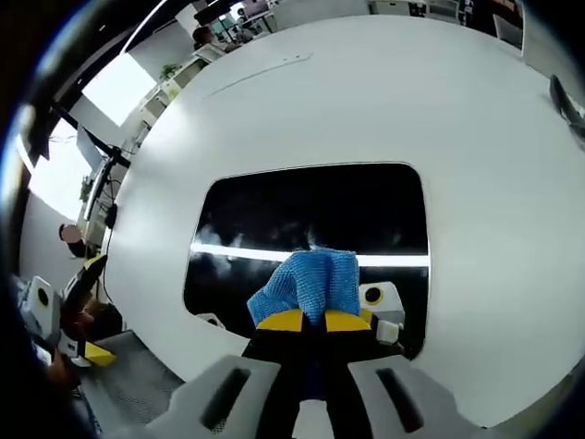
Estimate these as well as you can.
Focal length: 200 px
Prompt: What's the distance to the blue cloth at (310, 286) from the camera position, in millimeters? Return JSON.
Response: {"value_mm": 103}

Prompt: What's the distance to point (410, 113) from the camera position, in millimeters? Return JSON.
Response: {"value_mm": 168}

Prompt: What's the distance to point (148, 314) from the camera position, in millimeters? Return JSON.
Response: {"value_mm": 208}

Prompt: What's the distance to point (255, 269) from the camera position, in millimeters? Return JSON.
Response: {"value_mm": 161}

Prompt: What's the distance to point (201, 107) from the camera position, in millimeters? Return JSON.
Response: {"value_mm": 413}

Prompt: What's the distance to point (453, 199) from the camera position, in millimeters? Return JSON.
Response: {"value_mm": 121}

